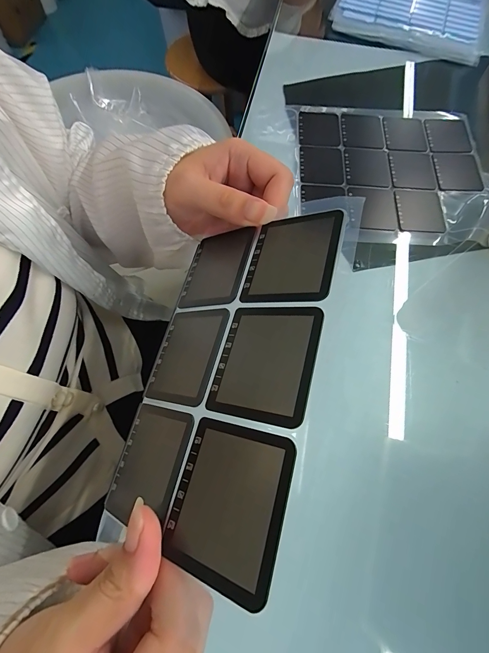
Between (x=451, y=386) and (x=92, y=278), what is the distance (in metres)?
0.47

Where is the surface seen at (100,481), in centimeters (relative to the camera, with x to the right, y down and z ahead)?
(-15.7, 16.9, 33.6)

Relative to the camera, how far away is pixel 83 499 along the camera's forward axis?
324 mm

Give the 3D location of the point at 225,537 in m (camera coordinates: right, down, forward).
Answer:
(-0.007, 0.080, 0.117)

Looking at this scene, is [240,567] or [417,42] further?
[417,42]

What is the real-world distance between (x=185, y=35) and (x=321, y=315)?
4.917ft

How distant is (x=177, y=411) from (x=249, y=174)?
15.6 cm

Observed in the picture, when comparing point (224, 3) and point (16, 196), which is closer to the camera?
point (16, 196)

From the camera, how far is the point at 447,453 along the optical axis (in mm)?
407

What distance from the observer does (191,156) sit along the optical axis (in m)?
0.20

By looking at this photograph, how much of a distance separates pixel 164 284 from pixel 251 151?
0.48 meters

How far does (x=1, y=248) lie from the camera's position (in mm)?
220

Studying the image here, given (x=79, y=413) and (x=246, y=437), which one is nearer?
(x=246, y=437)

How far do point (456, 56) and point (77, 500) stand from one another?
731 mm

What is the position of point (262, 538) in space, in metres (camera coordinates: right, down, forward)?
(0.006, 0.076, 0.110)

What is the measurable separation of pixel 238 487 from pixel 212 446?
0.02 metres

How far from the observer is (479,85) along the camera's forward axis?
46.4cm

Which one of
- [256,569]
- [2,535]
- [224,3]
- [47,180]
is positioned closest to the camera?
[256,569]

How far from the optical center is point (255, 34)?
0.74m

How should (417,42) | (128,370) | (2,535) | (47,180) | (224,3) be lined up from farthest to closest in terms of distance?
1. (224,3)
2. (417,42)
3. (128,370)
4. (47,180)
5. (2,535)

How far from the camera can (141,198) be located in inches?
8.48

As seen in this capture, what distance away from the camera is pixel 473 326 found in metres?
0.38

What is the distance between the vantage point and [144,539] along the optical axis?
0.390 ft
